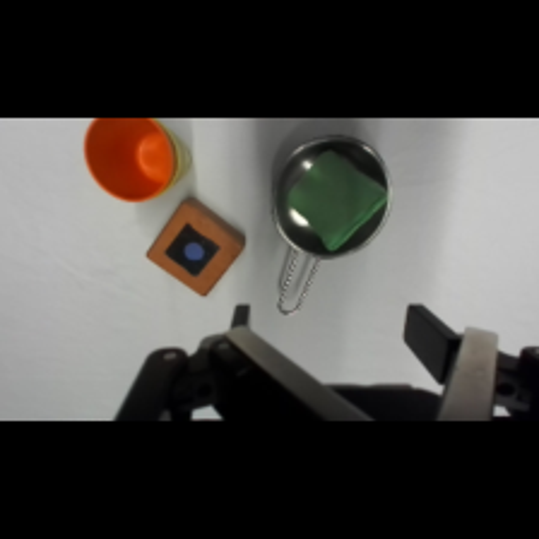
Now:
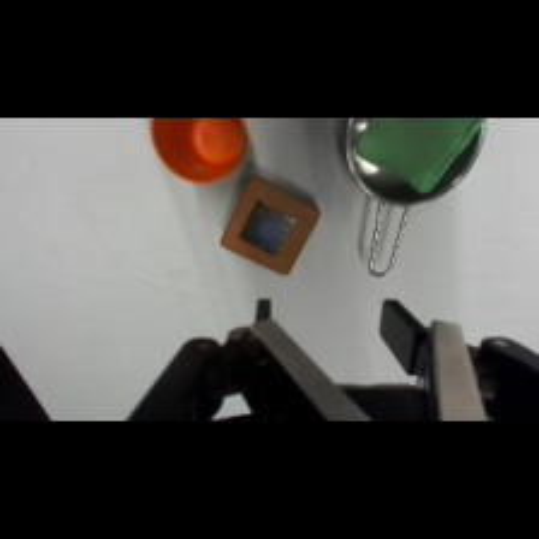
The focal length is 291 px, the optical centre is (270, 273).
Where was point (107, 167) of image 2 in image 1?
[48, 158]
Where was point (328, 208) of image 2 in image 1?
[256, 242]
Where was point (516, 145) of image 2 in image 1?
[420, 224]
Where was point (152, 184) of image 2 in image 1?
[92, 184]
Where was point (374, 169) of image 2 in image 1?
[297, 218]
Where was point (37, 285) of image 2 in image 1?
out of view
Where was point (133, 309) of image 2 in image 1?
[51, 299]
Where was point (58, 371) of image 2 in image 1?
out of view
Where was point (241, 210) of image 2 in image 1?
[170, 229]
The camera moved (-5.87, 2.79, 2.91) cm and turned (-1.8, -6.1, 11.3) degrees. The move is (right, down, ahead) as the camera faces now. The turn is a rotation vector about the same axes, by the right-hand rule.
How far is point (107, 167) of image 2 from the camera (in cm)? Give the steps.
In image 1: (48, 158)
Lens distortion: small
Corrected for the turn = (48, 158) rotated by (1.8, 6.1, -11.3) degrees = (74, 196)
Disparity in x = 74 - 107 = -33 px
Pixels from centre = 74 - 270 = -196 px
Depth = (focal length × move right - pixels from centre × move ahead) / disparity = (291 × (-5.87) - (-196) × 2.91) / (-33) = (-1708.17 - (-570.36)) / (-33) = -1137.81 / (-33) = 34.5 cm
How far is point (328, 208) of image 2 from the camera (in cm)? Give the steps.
In image 1: (256, 242)
Lens distortion: small
Corrected for the turn = (256, 242) rotated by (1.8, 6.1, -11.3) degrees = (280, 233)
Disparity in x = 280 - 328 = -48 px
Pixels from centre = 280 - 270 = 10 px
Depth = (focal length × move right - pixels from centre × move ahead) / disparity = (291 × (-5.87) - 10 × 2.91) / (-48) = (-1708.17 - 29.1) / (-48) = -1737.27 / (-48) = 36.2 cm
